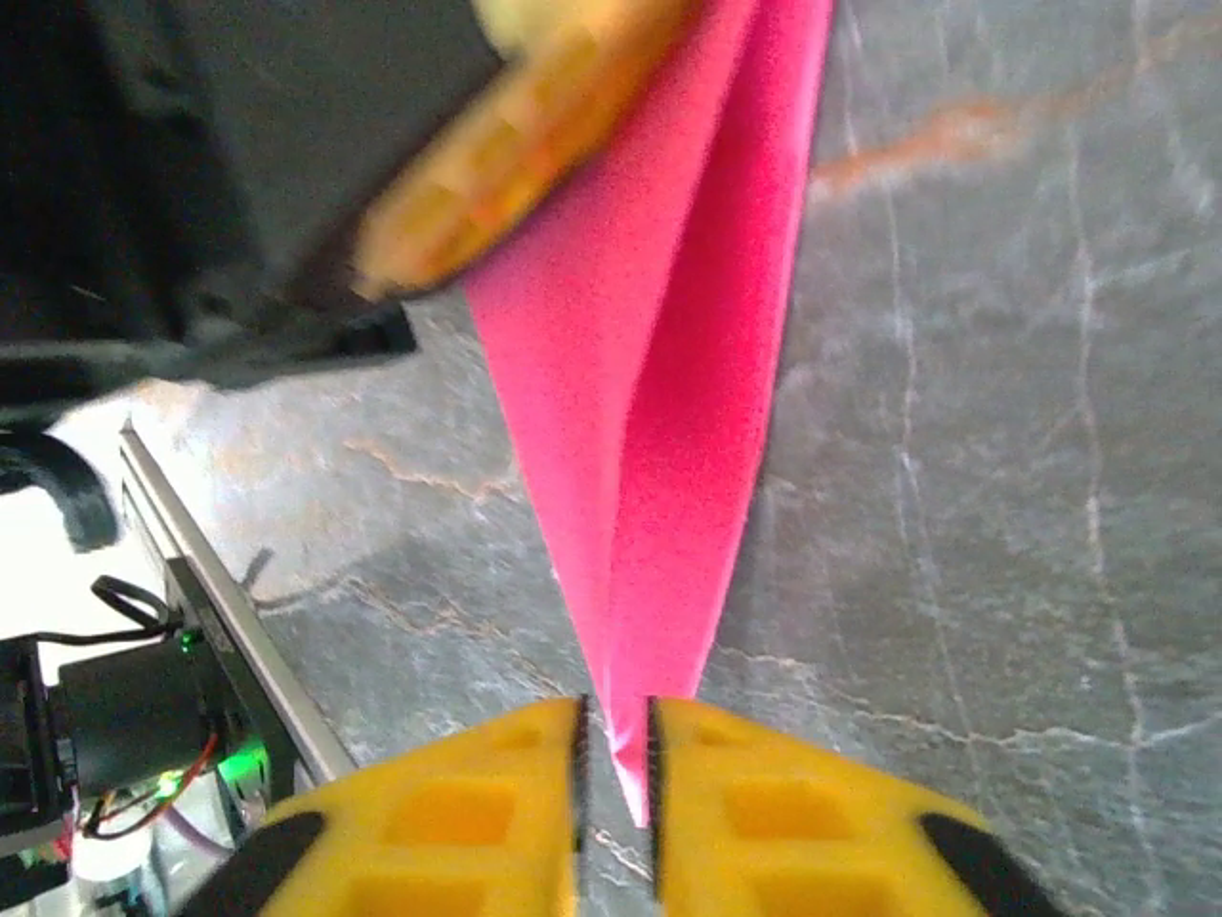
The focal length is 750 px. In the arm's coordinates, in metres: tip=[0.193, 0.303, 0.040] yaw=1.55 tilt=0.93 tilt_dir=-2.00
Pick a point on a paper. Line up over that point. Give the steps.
Paper: at (669, 383)
Where the gripper would land: (751, 680)
Offset right in the image ≈ -0.014 m
Offset up in the image ≈ 0.043 m
Image right, in the arm's axes = (cos(yaw), sin(yaw)) = (cos(1.55), sin(1.55)) = (0.021, 1.000)
Image up, in the arm's axes = (-sin(yaw), cos(yaw)) = (-1.000, 0.021)
Move = offset right × image right + offset up × image up = -0.014 × (0.021, 1.000) + 0.043 × (-1.000, 0.021) = (-0.043, -0.013) m
Goal = tip + move = (0.193, 0.303) + (-0.043, -0.013) = (0.150, 0.290) m
Distance to move = √((-0.043)² + (-0.013)²) = 0.045 m
Lined up already (within 0.02 m)? 0.045 ≥ 0.02, so no
